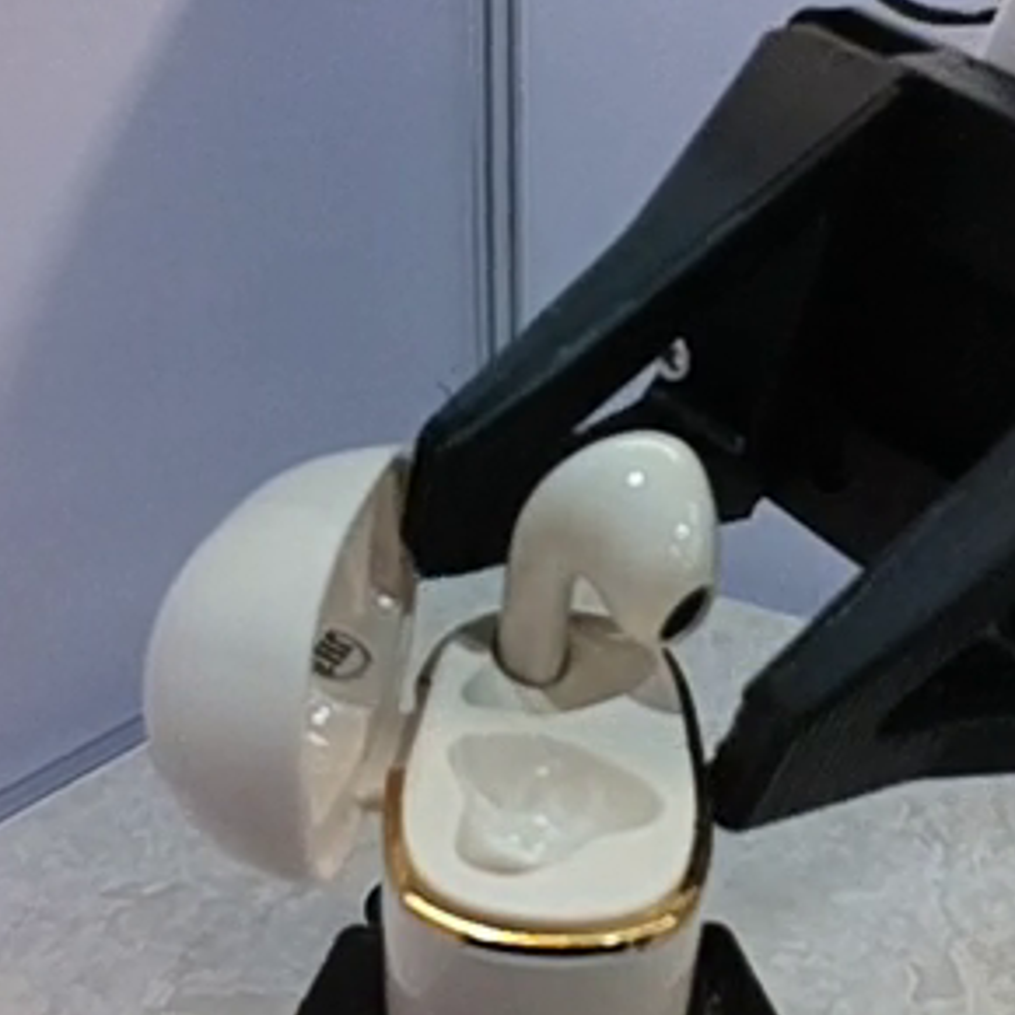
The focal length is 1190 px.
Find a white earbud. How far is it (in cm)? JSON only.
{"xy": [621, 519], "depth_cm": 9.0}
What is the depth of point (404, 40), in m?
0.921
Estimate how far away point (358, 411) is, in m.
0.949
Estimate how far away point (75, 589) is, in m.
0.726
